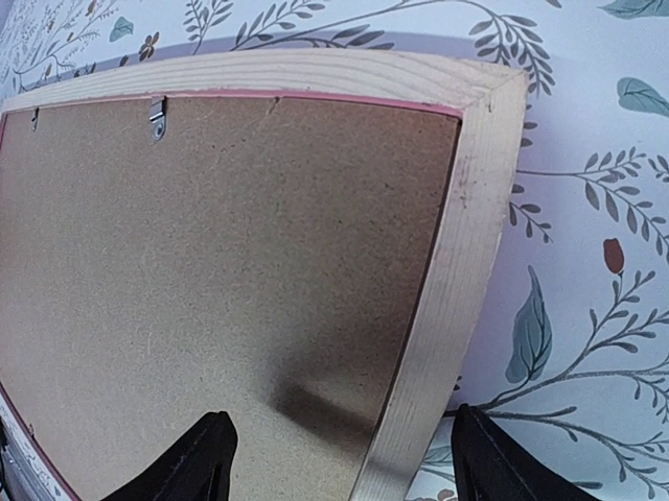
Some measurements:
How far is the spot at pixel (480,163) from me, looking through this camera? A rough figure will do.
Answer: Maybe 0.08 meters.
Nearer to camera: the spot at pixel (389,419), or the spot at pixel (195,317)?
Answer: The spot at pixel (389,419) is closest.
the depth at the spot at pixel (229,270)? A rough figure will do.
Answer: The spot at pixel (229,270) sits about 0.11 meters away.
What's the range from the camera to the spot at pixel (255,395)? A rough figure will do.
Answer: It's roughly 0.11 meters from the lens.
Tell me how far into the scene the spot at pixel (167,269) sits, measured from the camera. A rough figure will do.
Answer: Roughly 0.12 meters.
Now find how far the spot at pixel (255,395) is from the spot at pixel (167,269). A rough figure will do.
Answer: Looks like 0.06 meters.
